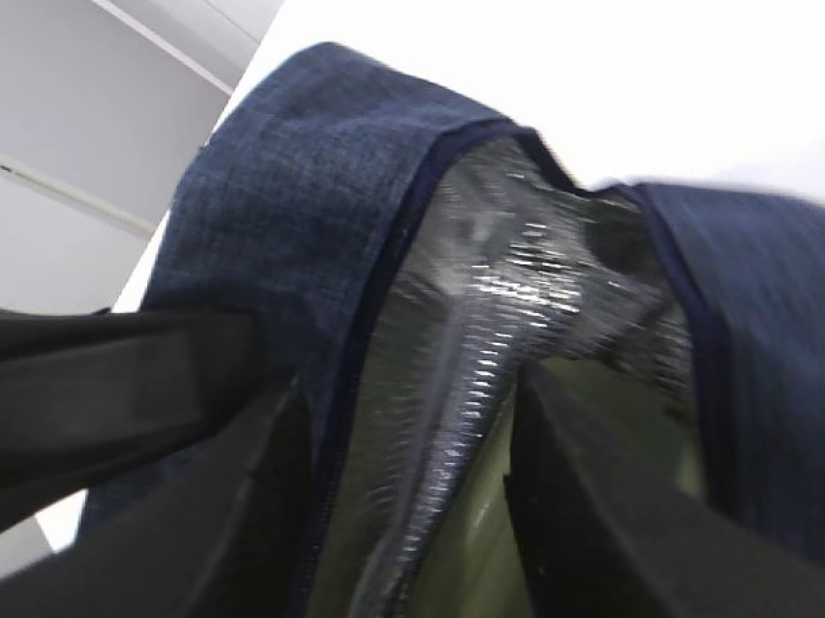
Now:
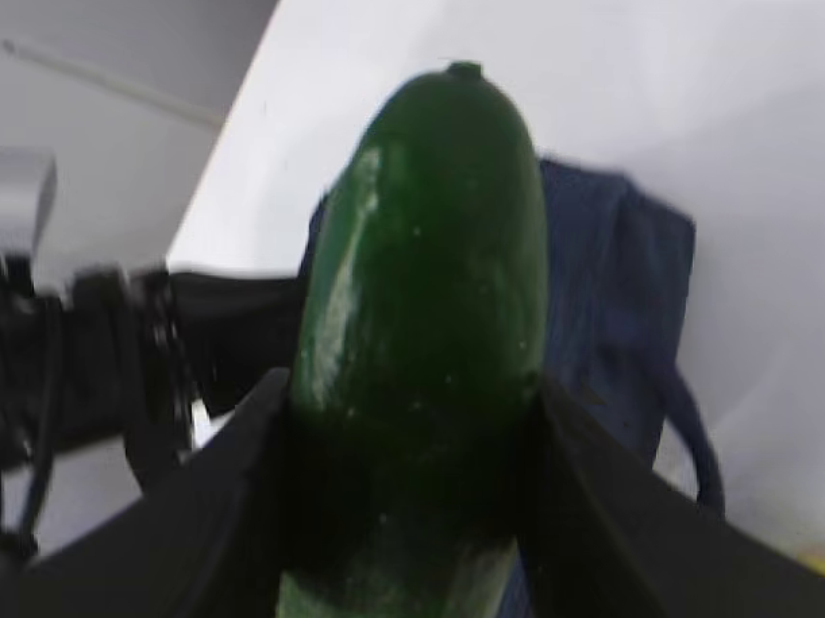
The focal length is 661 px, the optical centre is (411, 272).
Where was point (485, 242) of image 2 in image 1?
moved
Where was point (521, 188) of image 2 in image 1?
moved
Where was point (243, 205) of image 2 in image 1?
hidden
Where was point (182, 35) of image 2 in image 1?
[167, 151]
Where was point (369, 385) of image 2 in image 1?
moved
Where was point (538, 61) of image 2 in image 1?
[521, 99]
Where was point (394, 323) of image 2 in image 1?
moved
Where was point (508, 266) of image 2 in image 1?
moved
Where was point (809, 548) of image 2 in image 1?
out of view
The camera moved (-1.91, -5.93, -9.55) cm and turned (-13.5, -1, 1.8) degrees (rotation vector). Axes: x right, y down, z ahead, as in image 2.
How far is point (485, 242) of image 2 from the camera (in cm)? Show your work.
Same point in image 1: it moved, so can't triangulate
Estimated depth ≈ 9.2 cm
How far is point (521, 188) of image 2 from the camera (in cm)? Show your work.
Same point in image 1: it moved, so can't triangulate
Estimated depth ≈ 9.5 cm
